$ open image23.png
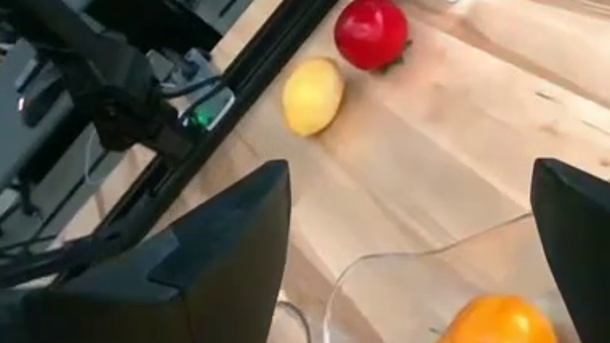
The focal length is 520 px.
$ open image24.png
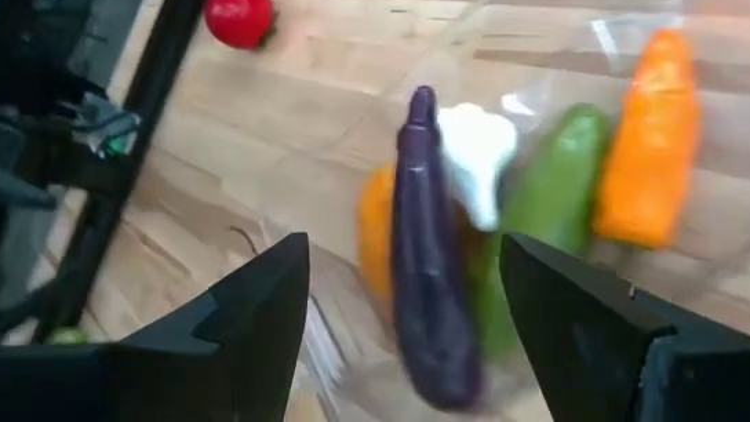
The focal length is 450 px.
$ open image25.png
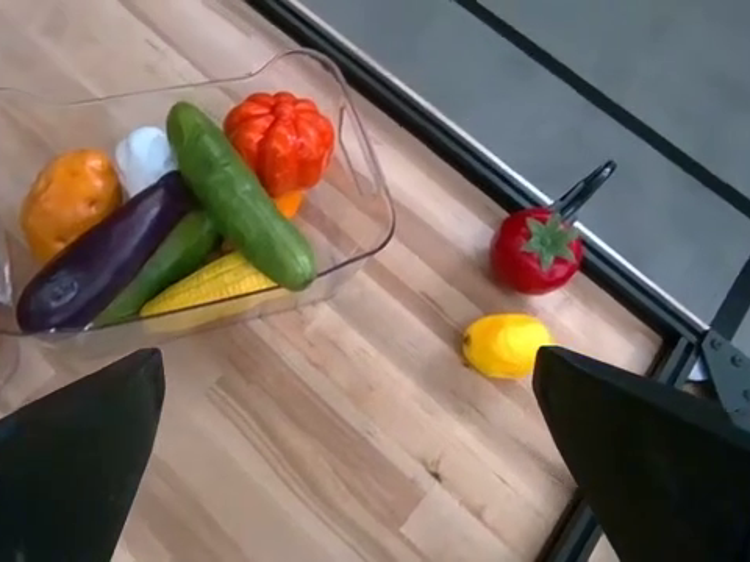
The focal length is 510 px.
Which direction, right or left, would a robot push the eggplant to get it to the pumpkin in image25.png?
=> right
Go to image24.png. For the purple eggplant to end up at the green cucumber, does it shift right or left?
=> right
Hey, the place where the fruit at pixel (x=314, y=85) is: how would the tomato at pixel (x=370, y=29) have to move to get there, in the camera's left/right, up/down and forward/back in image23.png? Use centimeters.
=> left: 5.3 cm; down: 5.1 cm; forward: 1.2 cm
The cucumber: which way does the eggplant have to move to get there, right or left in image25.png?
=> right
